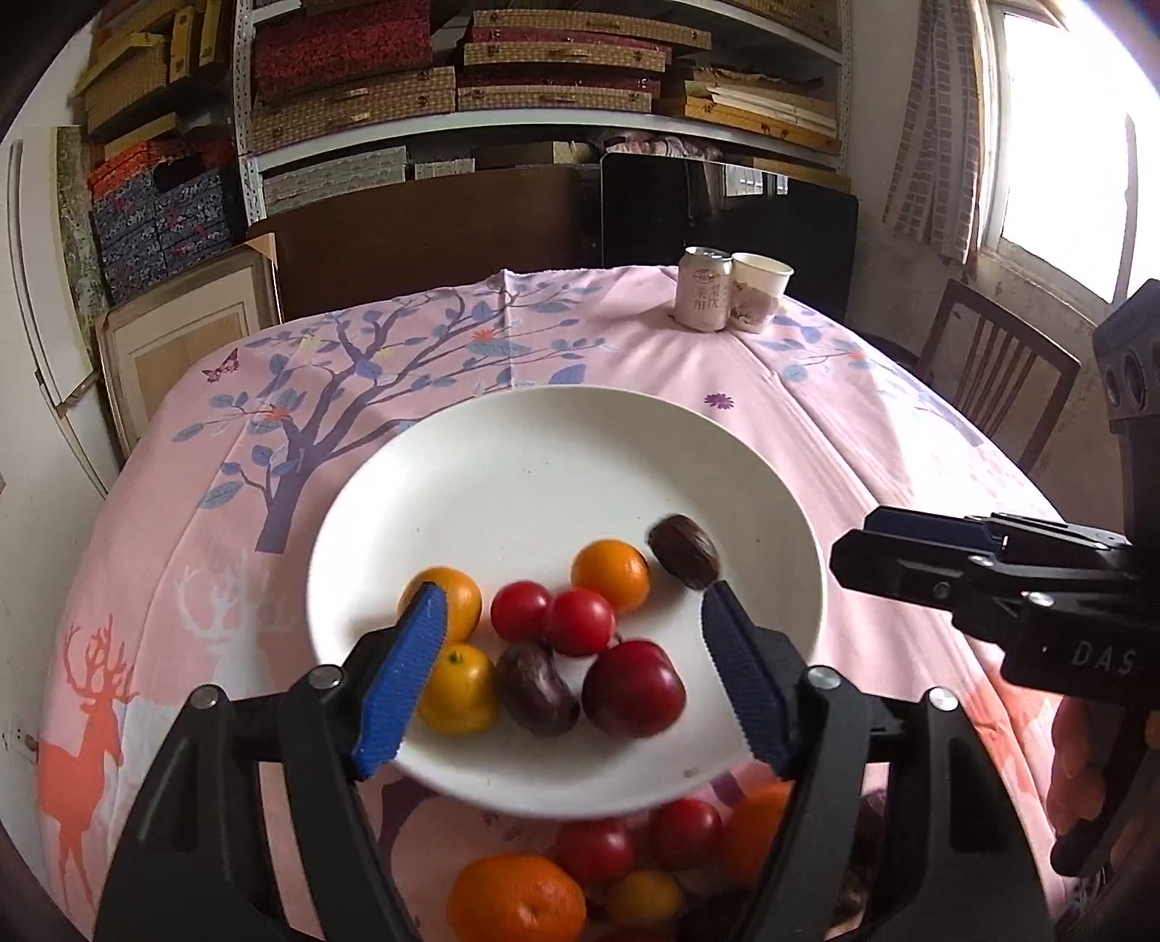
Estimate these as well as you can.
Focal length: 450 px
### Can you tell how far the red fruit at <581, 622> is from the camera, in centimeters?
16.6

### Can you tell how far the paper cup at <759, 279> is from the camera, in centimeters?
43.8

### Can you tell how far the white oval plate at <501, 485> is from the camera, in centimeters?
27.4

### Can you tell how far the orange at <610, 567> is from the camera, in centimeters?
19.0

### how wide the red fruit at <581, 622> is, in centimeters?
2.7

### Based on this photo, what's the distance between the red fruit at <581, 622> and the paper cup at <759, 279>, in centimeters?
44.2

